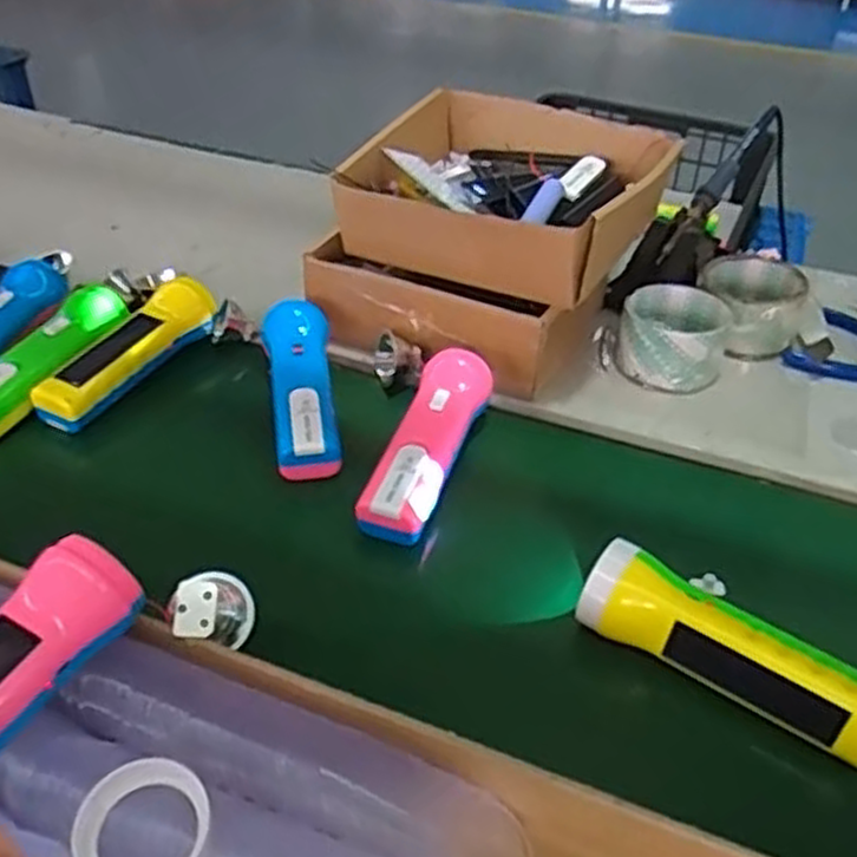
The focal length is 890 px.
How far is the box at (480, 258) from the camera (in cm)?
72.3
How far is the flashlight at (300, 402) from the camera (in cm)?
64.4
